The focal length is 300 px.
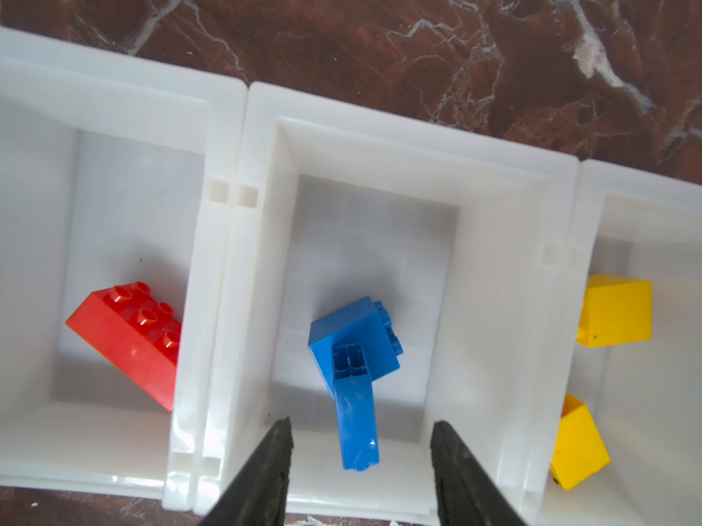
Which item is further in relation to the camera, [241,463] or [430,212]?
[430,212]

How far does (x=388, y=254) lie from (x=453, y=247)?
0.041 meters

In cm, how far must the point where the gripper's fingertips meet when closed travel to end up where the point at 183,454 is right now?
6.2

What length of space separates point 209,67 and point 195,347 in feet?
0.495

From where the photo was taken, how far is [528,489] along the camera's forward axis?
11.4 centimetres

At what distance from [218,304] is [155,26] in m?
0.165

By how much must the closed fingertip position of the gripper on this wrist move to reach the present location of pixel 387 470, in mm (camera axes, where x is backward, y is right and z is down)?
(-71, 19, 58)

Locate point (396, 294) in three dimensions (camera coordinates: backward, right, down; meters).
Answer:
(-0.184, 0.028, 0.018)

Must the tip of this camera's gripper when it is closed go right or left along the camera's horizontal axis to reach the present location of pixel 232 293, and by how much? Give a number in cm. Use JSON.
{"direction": "left", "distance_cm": 4.2}

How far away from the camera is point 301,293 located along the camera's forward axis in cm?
18.0

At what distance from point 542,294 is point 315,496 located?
0.446ft

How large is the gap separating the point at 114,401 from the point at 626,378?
12.32 inches

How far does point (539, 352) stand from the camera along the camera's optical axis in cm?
11.1

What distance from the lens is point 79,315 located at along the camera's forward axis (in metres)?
0.144

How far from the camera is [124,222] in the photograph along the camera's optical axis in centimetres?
17.2

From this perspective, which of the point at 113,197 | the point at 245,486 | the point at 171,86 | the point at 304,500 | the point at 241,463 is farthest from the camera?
the point at 113,197

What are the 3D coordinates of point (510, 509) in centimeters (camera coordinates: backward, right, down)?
(-5.9, 3.3, 4.7)

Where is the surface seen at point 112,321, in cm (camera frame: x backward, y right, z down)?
(-14.5, -11.4, 2.6)

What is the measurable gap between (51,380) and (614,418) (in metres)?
0.342

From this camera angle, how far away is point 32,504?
18.2 cm

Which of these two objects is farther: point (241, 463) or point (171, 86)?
point (241, 463)

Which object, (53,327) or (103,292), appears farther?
(53,327)

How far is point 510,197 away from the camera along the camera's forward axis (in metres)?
0.129

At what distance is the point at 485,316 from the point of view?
13.7cm

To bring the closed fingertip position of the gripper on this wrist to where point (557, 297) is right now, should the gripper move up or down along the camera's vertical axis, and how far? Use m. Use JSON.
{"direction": "up", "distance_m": 0.039}

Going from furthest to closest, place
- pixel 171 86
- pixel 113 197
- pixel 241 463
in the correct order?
pixel 113 197 → pixel 241 463 → pixel 171 86

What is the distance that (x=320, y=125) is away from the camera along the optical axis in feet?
0.329
